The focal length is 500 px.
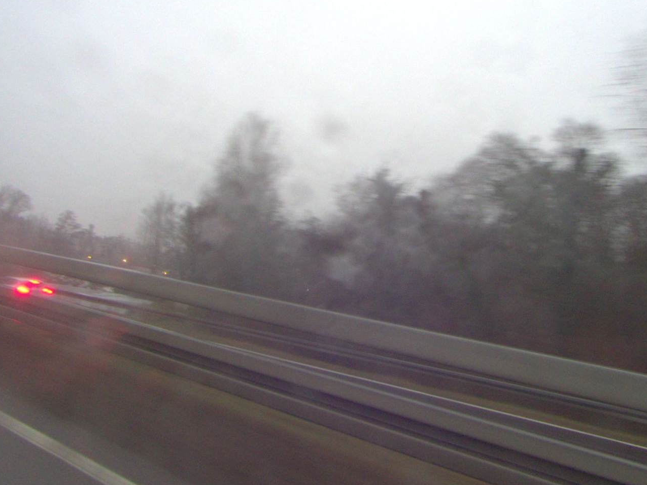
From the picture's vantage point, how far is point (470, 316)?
82.8ft

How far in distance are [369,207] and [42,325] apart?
56.3m

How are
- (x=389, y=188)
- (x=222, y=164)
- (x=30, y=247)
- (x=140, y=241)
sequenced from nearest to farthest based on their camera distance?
(x=30, y=247) → (x=140, y=241) → (x=222, y=164) → (x=389, y=188)

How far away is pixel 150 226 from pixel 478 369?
63.4ft

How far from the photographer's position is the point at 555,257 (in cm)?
5116

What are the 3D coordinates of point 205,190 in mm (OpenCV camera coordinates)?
(-12041, -5085, 52464)

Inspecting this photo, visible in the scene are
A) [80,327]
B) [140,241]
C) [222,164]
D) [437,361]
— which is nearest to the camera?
[80,327]

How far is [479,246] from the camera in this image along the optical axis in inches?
1516

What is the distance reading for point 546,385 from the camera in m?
17.9

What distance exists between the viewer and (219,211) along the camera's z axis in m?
49.9

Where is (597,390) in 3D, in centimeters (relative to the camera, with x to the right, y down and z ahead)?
(1024, 532, 1797)

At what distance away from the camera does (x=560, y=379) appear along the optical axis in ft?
60.1

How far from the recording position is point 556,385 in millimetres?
18394

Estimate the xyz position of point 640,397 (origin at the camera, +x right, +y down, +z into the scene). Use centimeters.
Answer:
(1081, 509, 1626)

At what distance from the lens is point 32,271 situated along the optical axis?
19.3ft

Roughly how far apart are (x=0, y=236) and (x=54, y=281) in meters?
1.25

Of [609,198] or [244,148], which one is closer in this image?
[609,198]

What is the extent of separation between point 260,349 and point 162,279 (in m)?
9.90

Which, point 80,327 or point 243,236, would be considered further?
point 243,236

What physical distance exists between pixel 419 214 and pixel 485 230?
598cm

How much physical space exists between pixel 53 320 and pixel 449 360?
712 inches

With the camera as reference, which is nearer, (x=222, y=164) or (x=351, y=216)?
(x=351, y=216)

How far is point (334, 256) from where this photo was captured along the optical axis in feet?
128
